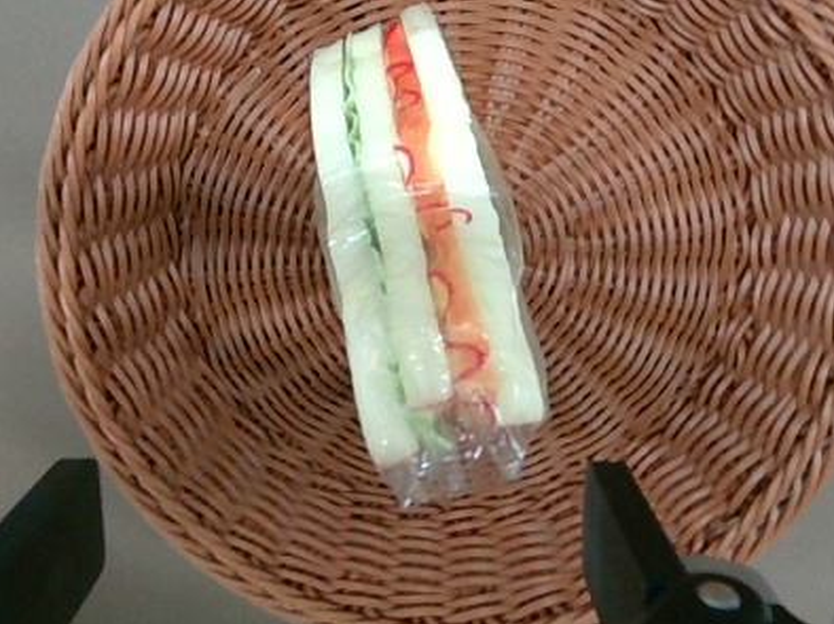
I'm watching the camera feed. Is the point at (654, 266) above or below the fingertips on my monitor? In the image, the point at (654, 266) is above the fingertips.
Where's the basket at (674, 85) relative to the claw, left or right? In this image, the basket at (674, 85) sits on the gripper's right.
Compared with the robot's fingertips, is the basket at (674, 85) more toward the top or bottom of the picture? The basket at (674, 85) is nearer the top of the picture than the robot's fingertips.
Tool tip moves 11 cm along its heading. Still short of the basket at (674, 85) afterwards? yep
